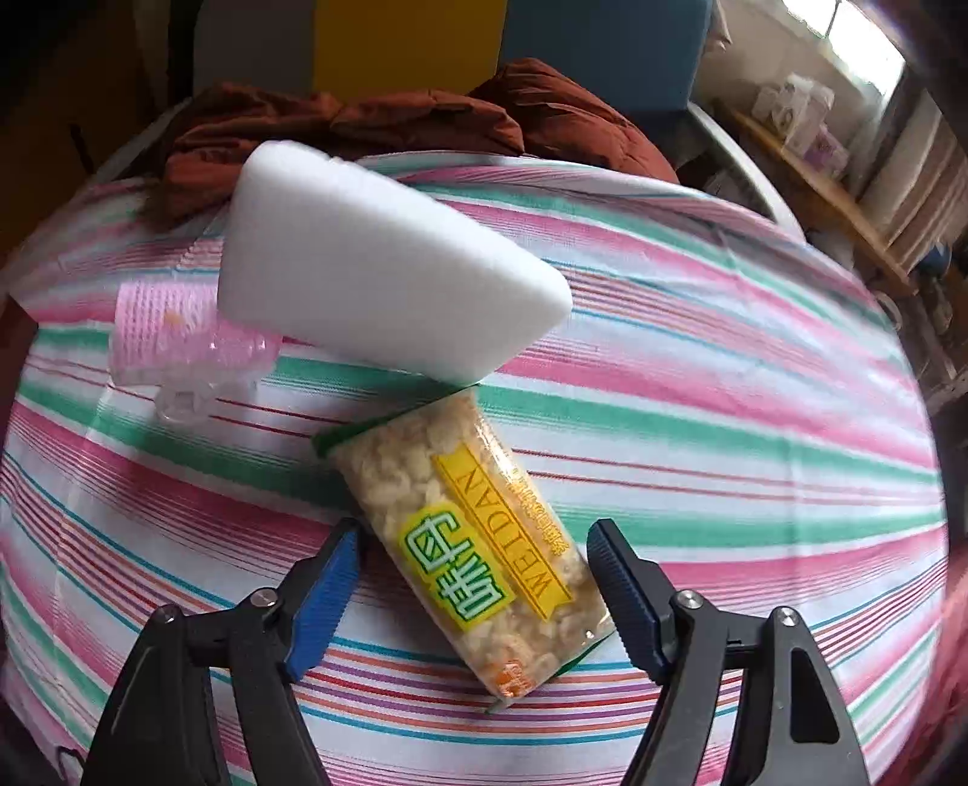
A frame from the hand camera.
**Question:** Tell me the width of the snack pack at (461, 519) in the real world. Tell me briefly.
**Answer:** My estimate is 1.9 inches.

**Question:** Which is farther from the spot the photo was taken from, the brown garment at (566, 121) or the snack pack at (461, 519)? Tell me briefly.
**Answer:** It's the brown garment.

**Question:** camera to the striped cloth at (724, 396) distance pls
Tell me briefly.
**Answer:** Roughly 6.1 inches.

